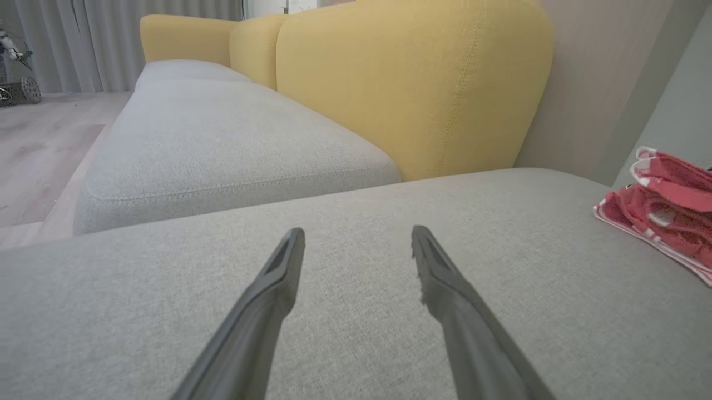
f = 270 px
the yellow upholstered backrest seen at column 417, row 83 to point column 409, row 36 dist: 10 cm
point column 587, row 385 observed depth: 14 cm
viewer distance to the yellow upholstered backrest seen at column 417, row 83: 56 cm
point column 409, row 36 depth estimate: 56 cm
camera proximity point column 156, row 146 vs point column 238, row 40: point column 156, row 146
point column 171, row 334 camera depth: 15 cm
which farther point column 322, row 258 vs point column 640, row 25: point column 640, row 25
